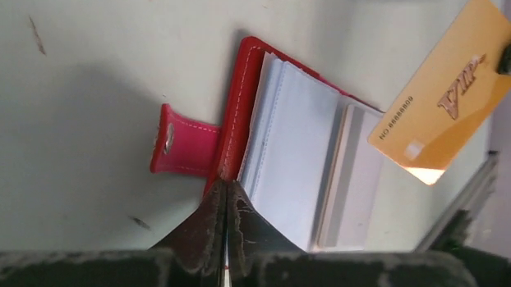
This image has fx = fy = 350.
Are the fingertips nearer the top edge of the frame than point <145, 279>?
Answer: Yes.
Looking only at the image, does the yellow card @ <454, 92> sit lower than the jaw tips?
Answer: No.
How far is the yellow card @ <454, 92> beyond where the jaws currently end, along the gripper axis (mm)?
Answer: 51 millimetres.
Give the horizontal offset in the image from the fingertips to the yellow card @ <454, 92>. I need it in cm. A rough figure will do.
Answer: 11 centimetres to the right.
